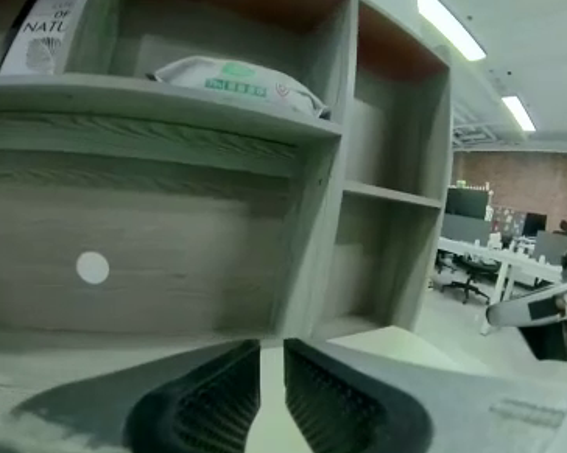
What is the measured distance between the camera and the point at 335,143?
10.99 inches

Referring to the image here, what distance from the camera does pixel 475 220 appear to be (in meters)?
1.886

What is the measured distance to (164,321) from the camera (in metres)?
0.341

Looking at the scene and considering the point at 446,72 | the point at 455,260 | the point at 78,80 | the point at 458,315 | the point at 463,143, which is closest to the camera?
the point at 78,80

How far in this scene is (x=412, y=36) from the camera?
29.9cm

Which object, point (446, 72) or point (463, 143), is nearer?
point (446, 72)

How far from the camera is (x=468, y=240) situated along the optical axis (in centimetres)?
195.3

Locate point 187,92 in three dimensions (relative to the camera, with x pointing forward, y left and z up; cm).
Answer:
(18.8, 8.7, 12.4)

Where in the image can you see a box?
(42, 36)

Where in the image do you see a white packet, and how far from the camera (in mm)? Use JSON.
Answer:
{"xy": [239, 80], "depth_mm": 223}

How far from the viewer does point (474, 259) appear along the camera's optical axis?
2532 mm

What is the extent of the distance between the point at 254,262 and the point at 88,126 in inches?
12.65

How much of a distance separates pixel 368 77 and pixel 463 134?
4965 mm

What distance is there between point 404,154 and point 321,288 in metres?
0.358

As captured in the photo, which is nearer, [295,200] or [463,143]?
[295,200]

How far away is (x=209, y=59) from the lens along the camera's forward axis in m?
0.207

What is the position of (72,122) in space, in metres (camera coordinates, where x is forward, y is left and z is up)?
(0.224, 0.273, 0.136)

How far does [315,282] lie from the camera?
0.998ft

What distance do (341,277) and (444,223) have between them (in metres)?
2.304
